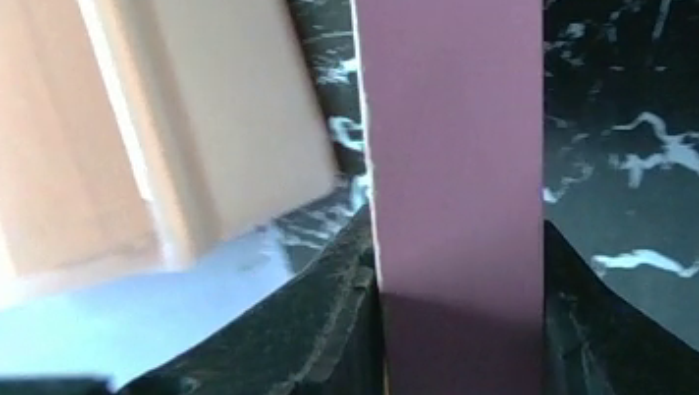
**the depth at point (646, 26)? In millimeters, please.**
280 mm.

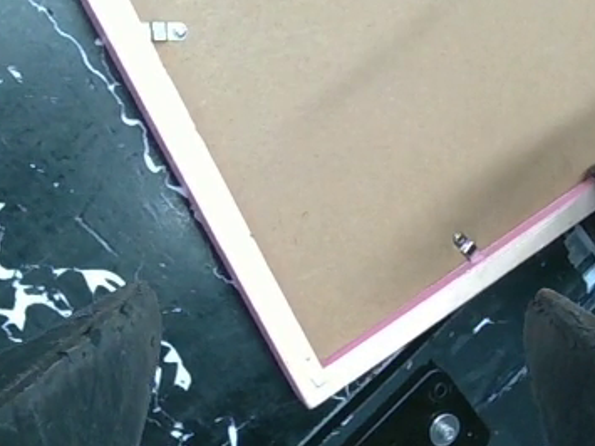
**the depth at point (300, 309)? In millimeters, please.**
370 mm.

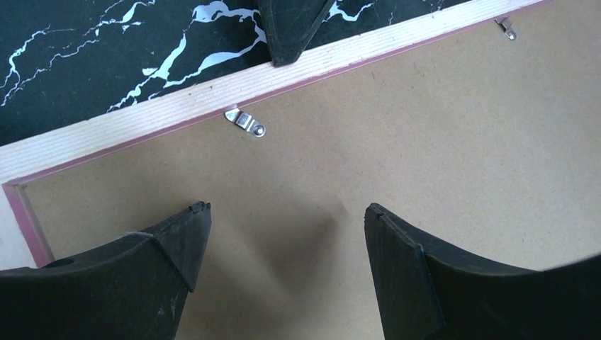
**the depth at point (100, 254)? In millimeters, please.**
82 mm.

